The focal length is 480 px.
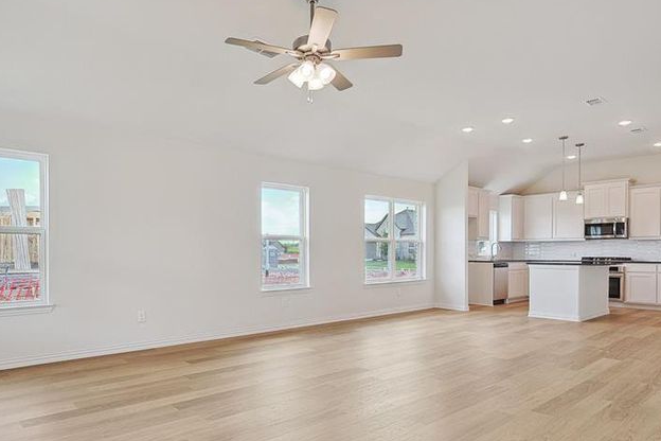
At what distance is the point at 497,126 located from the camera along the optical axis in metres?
7.31

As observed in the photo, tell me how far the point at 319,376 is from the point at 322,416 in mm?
1009

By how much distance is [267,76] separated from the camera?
11.6ft

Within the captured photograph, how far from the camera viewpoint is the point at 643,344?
19.4 ft

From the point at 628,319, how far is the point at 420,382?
546 cm

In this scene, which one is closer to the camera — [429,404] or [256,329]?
[429,404]

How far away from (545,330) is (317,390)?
4.26 m

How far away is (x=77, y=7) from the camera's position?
3384 millimetres

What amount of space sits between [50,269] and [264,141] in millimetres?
3014

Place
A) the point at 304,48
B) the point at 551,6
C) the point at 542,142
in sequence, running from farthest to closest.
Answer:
the point at 542,142 → the point at 551,6 → the point at 304,48

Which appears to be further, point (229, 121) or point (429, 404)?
point (229, 121)

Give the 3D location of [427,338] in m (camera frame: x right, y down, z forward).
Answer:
(1.21, 1.51, 6.09)

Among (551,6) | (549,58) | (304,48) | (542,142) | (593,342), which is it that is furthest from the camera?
(542,142)

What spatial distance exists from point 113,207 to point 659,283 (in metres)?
9.34

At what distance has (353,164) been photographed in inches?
303

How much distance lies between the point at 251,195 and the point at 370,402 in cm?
361

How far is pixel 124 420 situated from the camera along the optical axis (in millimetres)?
3021

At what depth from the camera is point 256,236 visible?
644cm

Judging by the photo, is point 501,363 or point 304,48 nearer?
point 304,48

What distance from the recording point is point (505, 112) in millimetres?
6615

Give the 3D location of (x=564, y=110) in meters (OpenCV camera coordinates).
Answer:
(3.00, -1.40, 6.63)

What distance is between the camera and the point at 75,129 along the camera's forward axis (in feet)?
15.8

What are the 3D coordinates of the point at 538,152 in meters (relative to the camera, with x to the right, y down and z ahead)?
(3.74, -1.22, 9.18)
